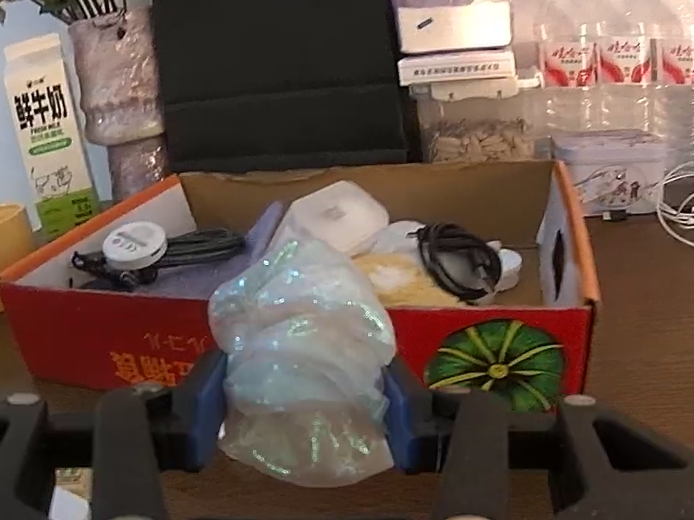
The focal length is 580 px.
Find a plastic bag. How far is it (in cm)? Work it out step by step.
Location: (301, 324)
Edges: (228, 370), (393, 355)
Size in pixels = √((393 − 228)² + (370 − 355)²) = 166 px
Actual size ≈ 3.7 cm
Distance from the camera = focal length × actual size / size in pixels = 580 × 3.7 / 166 = 12.9 cm
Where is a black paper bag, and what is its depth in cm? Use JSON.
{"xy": [275, 38], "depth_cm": 53.8}
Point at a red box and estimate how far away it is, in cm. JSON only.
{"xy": [73, 338], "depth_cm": 30.5}
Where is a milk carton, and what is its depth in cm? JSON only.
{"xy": [39, 93], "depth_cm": 58.5}
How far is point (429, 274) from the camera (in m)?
0.30
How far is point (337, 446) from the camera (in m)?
0.12
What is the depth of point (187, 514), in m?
0.22
